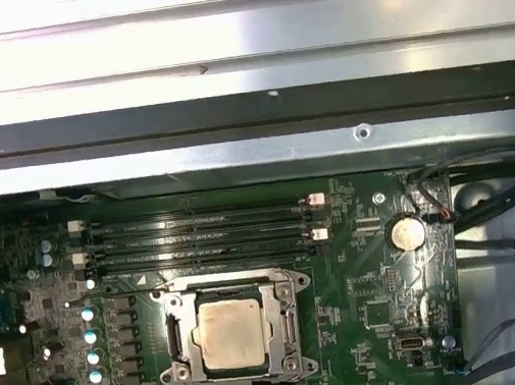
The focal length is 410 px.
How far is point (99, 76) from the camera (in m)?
0.28
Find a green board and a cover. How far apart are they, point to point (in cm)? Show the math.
Green board: at (371, 290), depth ≈ 25.3 cm
Cover: at (281, 332), depth ≈ 25.1 cm
Difference in the image plane ≈ 6.2 cm
Depth difference = 25.3 - 25.1 = 0.2 cm
Distance = √(difference in the image plane² + depth difference²) = √(6.2² + 0.2²) = 6.2 cm
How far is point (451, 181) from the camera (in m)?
0.26
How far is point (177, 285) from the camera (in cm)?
25.9
